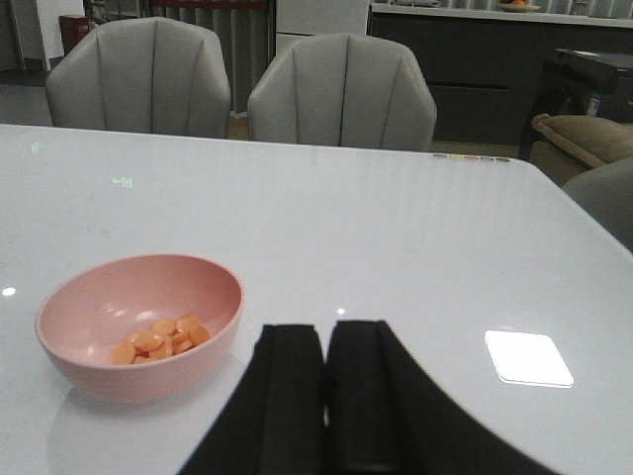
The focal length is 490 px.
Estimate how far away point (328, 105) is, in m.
1.30
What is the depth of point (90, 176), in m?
0.70
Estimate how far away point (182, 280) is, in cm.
39.3
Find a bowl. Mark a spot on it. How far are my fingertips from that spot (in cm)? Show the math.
Where the fingertips would meet: pixel (326, 359), depth ≈ 11.7 cm
Bowl: pixel (117, 299), depth ≈ 36.9 cm
Forward = object depth − fingertip depth = 36.9 − 11.7 = 25.2 cm
Right of the fingertips ≈ -15.1 cm
Down from the fingertips ≈ 2.3 cm
Distance = √(forward² + right² + down²) = √(25.2² + (-15.1)² + 2.3²) = 29.5 cm
